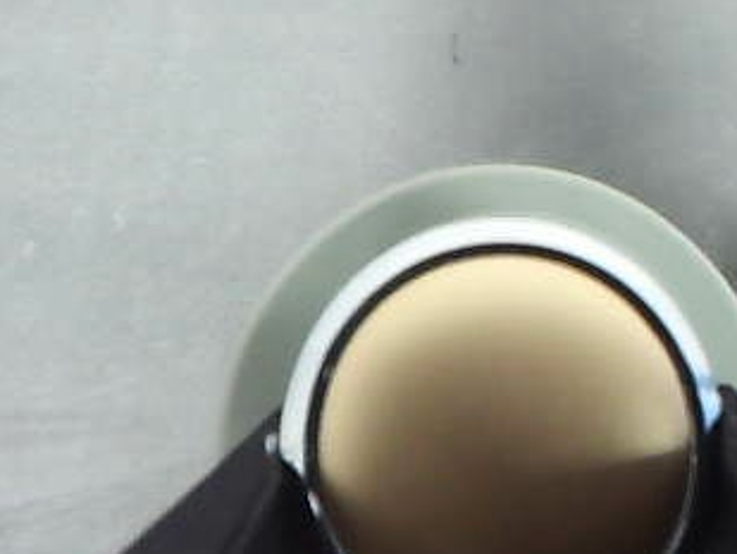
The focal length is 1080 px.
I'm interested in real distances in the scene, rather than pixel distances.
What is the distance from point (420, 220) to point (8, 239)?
0.378 metres

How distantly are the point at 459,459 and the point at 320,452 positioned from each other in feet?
0.045

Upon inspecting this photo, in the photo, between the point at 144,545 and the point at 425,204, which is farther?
the point at 425,204

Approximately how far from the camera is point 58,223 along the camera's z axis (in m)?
0.469

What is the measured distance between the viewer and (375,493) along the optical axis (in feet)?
0.359

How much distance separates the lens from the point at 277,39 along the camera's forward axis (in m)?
0.476

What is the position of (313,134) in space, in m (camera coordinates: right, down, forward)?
(-0.023, -0.060, 0.464)

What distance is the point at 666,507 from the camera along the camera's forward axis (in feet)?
0.347

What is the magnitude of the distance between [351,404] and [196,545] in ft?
0.067

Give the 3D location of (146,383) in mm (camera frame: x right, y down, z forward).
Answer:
(-86, 41, 452)

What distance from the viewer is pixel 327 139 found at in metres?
0.463

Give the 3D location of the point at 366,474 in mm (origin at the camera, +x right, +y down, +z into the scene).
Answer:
(0, 19, 110)

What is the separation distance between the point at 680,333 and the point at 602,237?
0.017 meters

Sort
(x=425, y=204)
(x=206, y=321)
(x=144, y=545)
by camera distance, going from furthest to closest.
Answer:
(x=206, y=321)
(x=425, y=204)
(x=144, y=545)

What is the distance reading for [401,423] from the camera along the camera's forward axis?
0.110m

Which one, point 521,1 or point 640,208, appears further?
point 521,1

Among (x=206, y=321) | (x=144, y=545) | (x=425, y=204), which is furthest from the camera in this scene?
(x=206, y=321)

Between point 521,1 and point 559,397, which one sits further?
point 521,1

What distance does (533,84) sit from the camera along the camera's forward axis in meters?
0.457

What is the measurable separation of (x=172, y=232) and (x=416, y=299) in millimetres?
360

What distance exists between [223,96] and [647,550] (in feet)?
1.288

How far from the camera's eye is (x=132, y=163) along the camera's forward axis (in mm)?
470

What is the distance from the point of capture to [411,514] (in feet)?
0.357
